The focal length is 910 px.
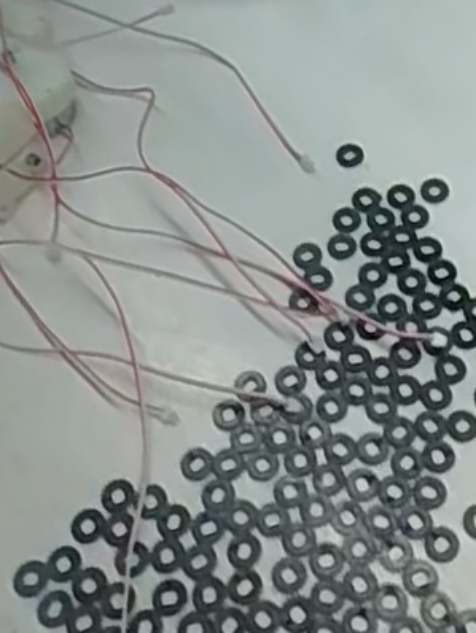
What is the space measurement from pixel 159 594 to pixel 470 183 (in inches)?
7.02

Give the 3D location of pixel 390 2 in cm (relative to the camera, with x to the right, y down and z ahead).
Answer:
(6.6, -13.6, 37.7)

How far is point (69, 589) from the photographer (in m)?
0.295

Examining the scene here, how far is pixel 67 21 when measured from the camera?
363 mm

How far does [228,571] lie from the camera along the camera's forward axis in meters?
0.290

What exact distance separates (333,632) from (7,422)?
127mm

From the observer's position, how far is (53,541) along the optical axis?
30.0 cm

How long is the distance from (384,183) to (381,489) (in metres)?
0.115

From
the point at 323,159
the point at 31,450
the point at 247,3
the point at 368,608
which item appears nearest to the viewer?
the point at 368,608

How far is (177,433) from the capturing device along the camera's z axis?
310mm

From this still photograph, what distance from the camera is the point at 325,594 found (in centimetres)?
28.3

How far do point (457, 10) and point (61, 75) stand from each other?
16.5 centimetres

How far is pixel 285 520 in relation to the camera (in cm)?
29.4

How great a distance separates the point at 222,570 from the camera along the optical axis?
0.953ft

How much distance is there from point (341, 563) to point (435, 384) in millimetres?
65

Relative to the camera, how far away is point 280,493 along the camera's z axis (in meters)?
0.297

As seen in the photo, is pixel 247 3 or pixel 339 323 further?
pixel 247 3

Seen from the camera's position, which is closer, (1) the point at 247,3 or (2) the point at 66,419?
(2) the point at 66,419

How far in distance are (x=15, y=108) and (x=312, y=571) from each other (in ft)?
0.640

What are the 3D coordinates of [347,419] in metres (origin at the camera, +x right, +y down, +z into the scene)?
(0.037, 0.033, 0.303)

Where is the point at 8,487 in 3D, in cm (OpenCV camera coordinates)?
(-7.3, 5.4, 31.1)

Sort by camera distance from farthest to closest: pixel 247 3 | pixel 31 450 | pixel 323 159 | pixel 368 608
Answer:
pixel 247 3, pixel 323 159, pixel 31 450, pixel 368 608

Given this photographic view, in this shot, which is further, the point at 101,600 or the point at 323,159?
the point at 323,159
